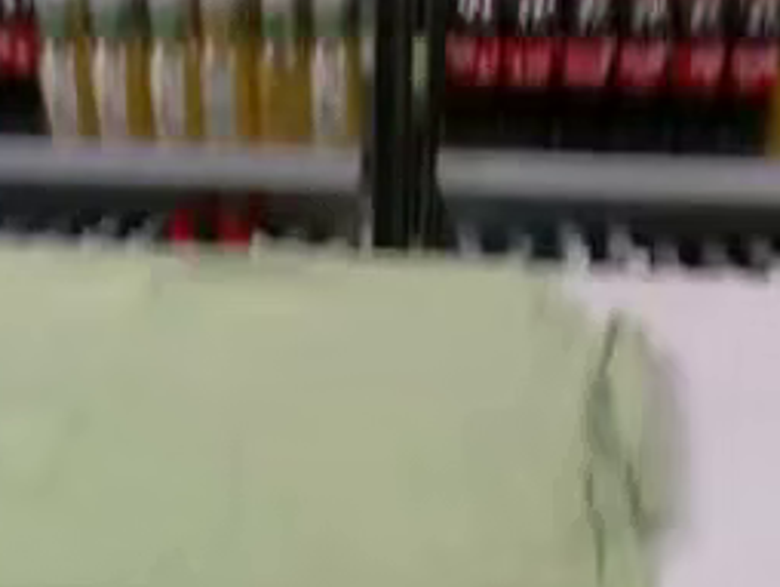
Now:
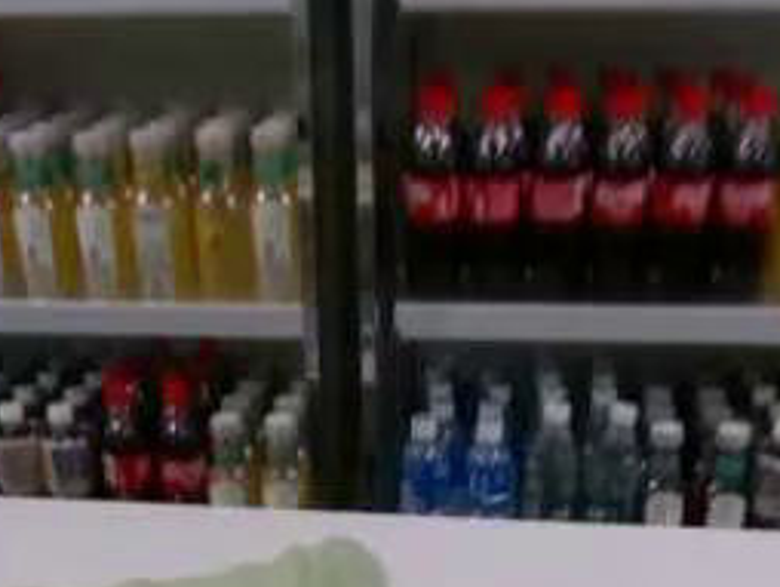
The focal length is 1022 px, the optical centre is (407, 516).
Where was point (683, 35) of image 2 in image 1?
out of view
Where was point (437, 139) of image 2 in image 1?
[480, 3]
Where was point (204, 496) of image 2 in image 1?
hidden
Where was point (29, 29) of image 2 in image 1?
out of view
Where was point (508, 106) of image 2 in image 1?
out of view
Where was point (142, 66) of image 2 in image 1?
out of view
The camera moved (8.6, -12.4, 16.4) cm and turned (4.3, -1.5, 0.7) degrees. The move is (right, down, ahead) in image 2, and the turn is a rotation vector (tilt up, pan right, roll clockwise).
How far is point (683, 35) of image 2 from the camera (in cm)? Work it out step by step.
Match in image 1: out of view, so can't triangulate
Depth: about 133.8 cm
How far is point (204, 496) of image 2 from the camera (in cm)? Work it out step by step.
Match in image 1: hidden, so can't triangulate
Depth: about 132.5 cm
